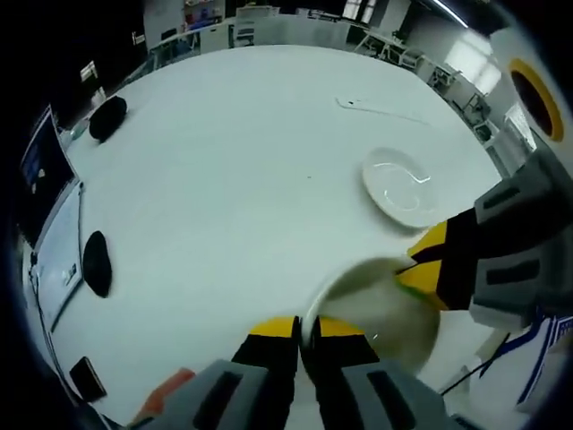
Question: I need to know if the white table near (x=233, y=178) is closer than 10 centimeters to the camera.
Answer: no

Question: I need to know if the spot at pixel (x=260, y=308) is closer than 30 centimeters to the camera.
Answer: yes

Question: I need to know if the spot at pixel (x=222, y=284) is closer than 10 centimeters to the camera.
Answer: no

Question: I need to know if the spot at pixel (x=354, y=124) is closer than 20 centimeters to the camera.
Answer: no

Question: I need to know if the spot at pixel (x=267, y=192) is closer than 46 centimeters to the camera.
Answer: yes

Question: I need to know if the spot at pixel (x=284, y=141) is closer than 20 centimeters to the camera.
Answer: no

